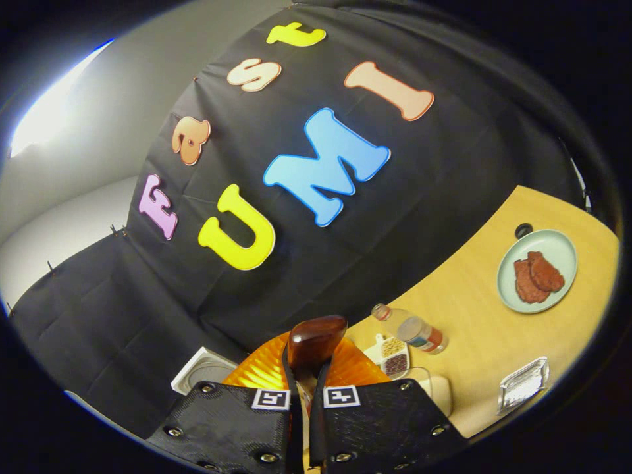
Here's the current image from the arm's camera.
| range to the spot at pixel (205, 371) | 43.9 cm |
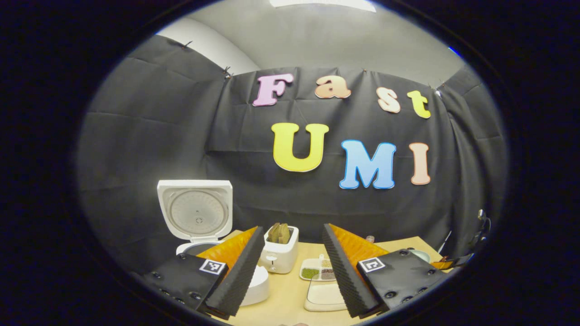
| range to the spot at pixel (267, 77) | 98.6 cm |
